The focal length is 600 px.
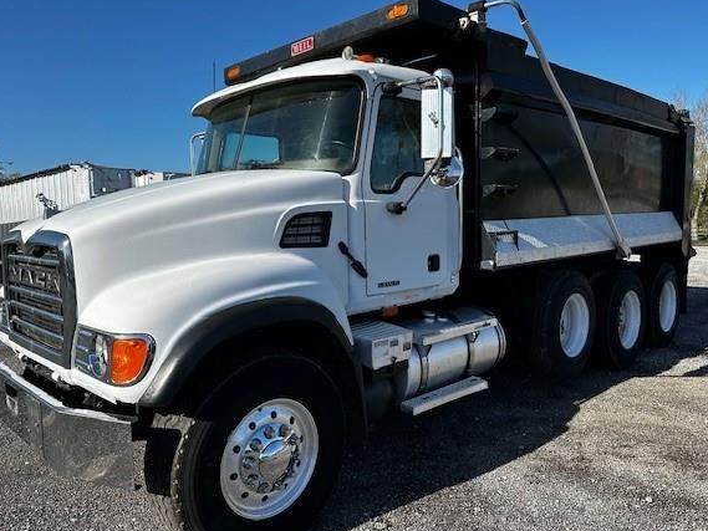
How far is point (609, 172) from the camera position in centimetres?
664

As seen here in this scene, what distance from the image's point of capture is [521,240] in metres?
5.18

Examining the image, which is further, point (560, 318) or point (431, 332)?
point (560, 318)

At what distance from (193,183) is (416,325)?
6.47 feet

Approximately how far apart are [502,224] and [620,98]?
2937mm

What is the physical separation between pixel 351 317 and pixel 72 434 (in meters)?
1.89

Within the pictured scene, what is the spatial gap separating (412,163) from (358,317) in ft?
3.72

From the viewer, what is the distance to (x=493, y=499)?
3606 mm

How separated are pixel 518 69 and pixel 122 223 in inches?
145

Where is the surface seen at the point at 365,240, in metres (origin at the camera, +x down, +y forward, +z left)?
(-0.16, 3.81, -0.07)

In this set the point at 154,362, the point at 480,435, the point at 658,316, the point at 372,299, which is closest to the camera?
the point at 154,362

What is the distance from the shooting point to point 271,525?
3079 millimetres

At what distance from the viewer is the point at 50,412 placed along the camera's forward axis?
2.84m

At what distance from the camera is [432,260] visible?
14.2ft

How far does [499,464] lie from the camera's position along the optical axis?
4.10 metres

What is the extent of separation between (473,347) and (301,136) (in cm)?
212

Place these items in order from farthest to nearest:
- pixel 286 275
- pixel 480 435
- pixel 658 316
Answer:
pixel 658 316 → pixel 480 435 → pixel 286 275

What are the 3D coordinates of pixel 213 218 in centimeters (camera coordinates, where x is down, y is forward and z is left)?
(-25, 320, 75)

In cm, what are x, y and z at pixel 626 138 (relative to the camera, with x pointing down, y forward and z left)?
(-148, 699, -318)

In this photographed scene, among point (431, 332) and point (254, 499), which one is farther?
point (431, 332)

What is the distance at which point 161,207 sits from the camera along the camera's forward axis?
309 cm

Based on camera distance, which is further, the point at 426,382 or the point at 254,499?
the point at 426,382

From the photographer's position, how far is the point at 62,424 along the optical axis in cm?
278
